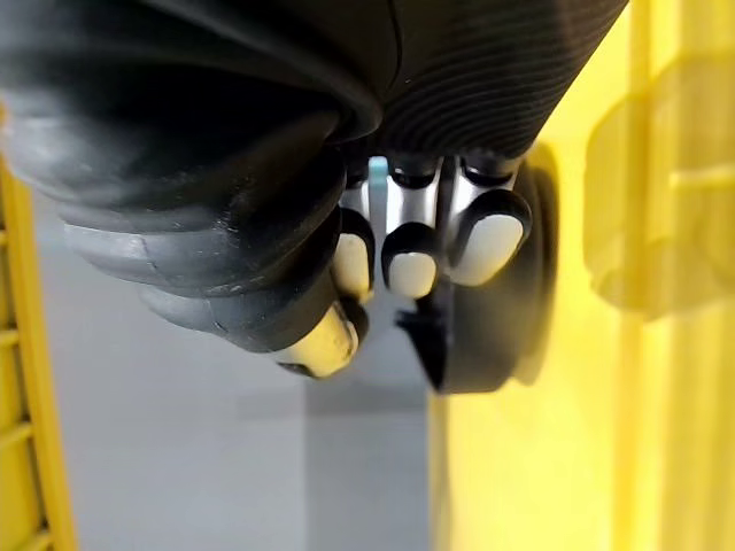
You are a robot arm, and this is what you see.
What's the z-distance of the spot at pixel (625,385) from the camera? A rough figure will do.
Around 16 cm.

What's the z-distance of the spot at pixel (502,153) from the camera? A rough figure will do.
Around 9 cm.

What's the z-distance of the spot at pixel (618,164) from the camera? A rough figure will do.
Around 15 cm.

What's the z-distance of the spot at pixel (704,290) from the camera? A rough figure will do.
Around 13 cm.

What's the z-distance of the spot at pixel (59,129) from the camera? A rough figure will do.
Around 4 cm.

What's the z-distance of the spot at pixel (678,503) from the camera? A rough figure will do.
Around 13 cm.

